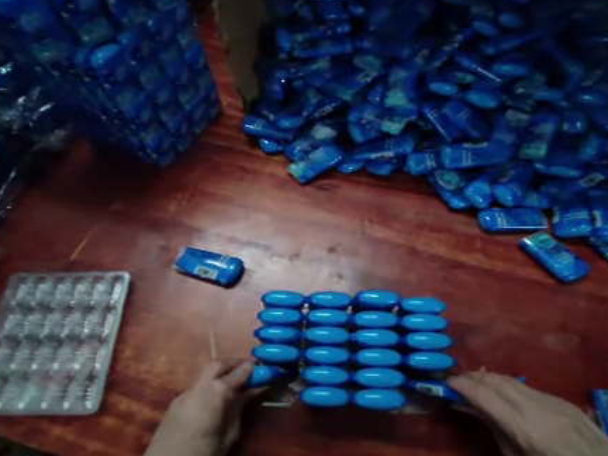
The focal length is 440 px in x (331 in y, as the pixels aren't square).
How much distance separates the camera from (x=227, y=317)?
449mm

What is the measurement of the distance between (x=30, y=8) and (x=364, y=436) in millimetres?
517

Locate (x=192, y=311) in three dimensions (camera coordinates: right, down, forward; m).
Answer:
(-0.115, 0.112, 0.454)

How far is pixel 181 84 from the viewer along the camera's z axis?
0.493 m

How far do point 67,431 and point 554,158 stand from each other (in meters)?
0.595

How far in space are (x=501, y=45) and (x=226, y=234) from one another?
0.403m

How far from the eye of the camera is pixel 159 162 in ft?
1.758

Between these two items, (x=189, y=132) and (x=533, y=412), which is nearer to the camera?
(x=533, y=412)

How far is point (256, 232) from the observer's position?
0.503 metres

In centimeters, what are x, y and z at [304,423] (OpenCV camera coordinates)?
(-0.1, 22.6, 39.6)

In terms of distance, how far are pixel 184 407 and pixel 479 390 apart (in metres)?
0.214

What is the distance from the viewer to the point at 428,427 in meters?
0.392

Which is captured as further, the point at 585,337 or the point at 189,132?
the point at 189,132

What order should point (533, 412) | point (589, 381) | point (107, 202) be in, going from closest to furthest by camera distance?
point (533, 412), point (589, 381), point (107, 202)

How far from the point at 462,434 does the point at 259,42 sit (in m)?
0.581

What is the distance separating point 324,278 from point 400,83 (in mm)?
309

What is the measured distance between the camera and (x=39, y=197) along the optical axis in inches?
20.95

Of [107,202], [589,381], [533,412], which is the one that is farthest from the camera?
[107,202]

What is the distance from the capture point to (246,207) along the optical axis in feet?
1.710

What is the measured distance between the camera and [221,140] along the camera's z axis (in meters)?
0.591

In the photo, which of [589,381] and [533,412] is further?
[589,381]

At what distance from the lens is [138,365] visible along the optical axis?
0.423 metres

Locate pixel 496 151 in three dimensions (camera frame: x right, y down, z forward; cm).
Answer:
(21.4, -11.5, 50.0)
